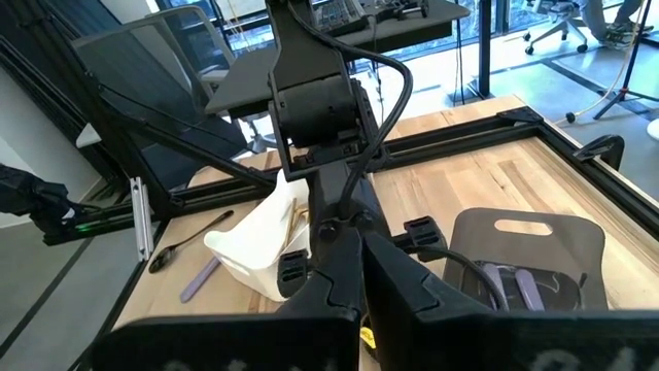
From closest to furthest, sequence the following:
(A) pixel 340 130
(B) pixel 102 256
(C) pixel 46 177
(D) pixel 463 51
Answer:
(A) pixel 340 130 < (B) pixel 102 256 < (C) pixel 46 177 < (D) pixel 463 51

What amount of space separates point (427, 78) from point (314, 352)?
3196mm

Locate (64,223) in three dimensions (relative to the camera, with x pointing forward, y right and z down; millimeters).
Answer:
(691, -570, 79)

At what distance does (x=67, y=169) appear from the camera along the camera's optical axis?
262.5cm

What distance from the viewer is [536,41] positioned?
9.523ft

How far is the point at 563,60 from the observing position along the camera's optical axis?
268.1cm

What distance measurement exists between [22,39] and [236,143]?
5.436ft

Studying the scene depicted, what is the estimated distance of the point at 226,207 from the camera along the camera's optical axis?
0.662m

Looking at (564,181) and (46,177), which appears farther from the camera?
(46,177)

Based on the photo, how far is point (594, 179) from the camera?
47.6 centimetres

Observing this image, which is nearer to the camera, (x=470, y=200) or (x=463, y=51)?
(x=470, y=200)

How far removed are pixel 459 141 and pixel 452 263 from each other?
0.286 meters

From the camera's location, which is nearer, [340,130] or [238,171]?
[340,130]

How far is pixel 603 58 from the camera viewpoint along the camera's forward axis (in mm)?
2538

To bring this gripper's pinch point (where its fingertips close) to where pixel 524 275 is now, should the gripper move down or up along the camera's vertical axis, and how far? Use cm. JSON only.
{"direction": "down", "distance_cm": 8.6}

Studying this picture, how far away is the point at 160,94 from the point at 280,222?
1.782 metres

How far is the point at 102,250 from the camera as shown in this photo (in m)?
2.054

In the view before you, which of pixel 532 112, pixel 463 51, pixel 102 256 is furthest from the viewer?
pixel 463 51

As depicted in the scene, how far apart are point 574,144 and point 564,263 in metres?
0.249

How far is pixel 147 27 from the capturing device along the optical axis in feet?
6.013

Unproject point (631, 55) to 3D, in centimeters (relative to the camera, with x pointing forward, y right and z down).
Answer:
(195.5, 174.9, -76.9)

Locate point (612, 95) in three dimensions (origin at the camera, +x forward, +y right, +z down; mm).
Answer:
(2091, 1750, -569)

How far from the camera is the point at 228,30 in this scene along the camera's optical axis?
114.99 inches

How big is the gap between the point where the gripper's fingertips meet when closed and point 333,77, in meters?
0.193

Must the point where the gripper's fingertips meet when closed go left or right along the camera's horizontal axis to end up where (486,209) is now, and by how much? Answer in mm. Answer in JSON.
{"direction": "right", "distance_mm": 162}

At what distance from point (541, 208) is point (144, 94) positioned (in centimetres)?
195.9

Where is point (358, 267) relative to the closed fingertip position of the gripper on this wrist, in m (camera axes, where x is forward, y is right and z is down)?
(-0.033, -0.005, 0.000)
